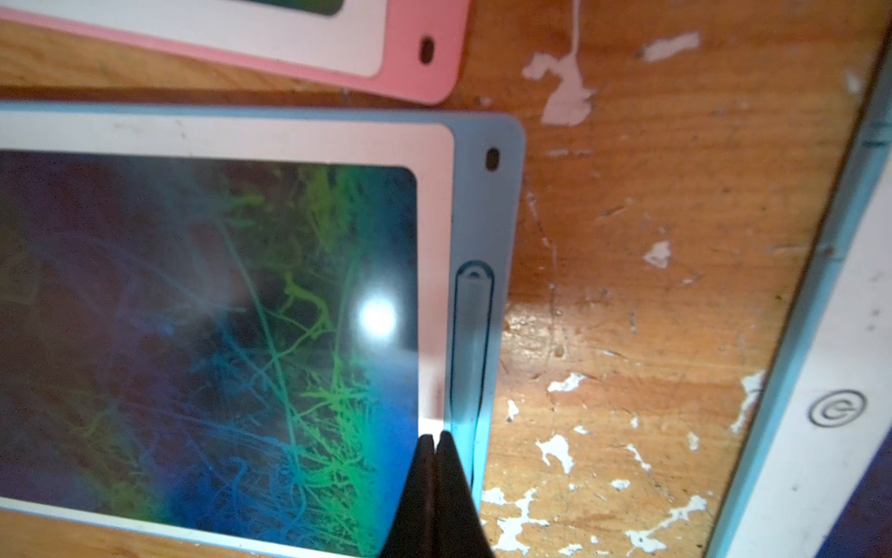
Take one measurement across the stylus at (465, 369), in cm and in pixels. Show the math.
True span ≈ 1.0 cm
Edges: (451, 368), (484, 371)
Span in the image = √((484 − 451)² + (371 − 368)²) = 33 px
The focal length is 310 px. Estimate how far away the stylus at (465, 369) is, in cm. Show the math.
Depth = focal length × true span ÷ span in the image = 310 × 1.0 ÷ 33 = 9.4 cm
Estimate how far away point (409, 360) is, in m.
0.10
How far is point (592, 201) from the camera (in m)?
0.08
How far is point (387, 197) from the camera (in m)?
0.08
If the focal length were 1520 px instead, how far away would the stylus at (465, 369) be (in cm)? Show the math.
Depth = focal length × true span ÷ span in the image = 1520 × 1.0 ÷ 33 = 46.1 cm
